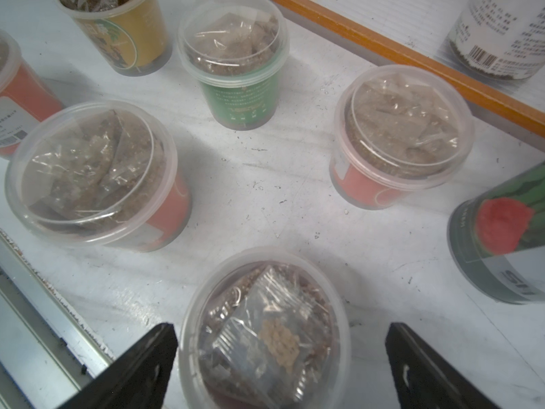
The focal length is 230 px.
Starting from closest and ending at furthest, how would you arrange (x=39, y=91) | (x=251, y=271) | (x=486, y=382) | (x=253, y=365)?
(x=253, y=365) → (x=251, y=271) → (x=486, y=382) → (x=39, y=91)

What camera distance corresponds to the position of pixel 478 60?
0.186 metres

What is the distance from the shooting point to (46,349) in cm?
15.0

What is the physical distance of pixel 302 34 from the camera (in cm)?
25.8

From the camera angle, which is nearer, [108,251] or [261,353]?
[261,353]

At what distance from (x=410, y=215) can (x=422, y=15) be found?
0.801ft

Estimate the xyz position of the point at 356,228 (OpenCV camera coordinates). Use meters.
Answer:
(0.064, 0.017, 0.173)

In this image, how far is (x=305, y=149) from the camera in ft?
0.658

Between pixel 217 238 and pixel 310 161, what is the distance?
0.316ft

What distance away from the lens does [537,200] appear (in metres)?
0.110

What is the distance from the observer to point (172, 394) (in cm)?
13.9

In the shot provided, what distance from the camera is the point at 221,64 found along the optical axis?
0.506 feet

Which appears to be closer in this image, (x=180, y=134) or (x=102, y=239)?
(x=102, y=239)

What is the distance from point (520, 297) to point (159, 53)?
0.341m

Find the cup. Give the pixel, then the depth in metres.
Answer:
[264,311], 0.099 metres

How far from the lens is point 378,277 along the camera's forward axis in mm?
159

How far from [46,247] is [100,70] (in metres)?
0.171

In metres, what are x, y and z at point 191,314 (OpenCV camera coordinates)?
(-0.035, 0.044, 0.100)
